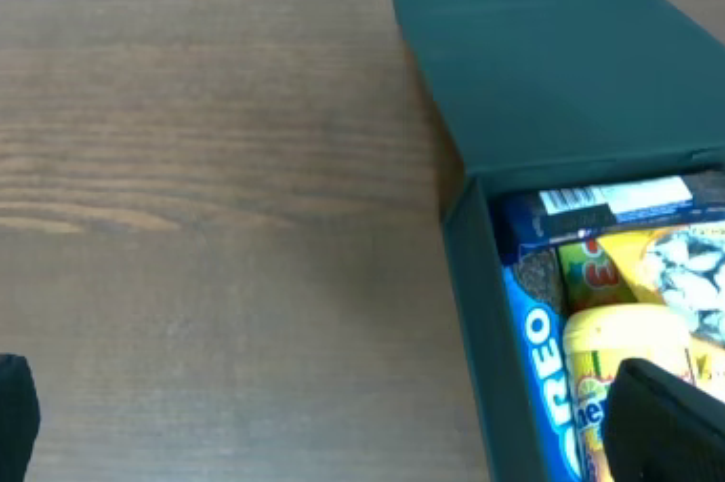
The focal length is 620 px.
Operator: Camera view: the box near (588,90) left or right of the gripper?
Options: right | left
Robot: right
Operator: Would the box remain out ahead of the end effector after it moves 500 mm forward?
Options: No | Yes
Robot: No
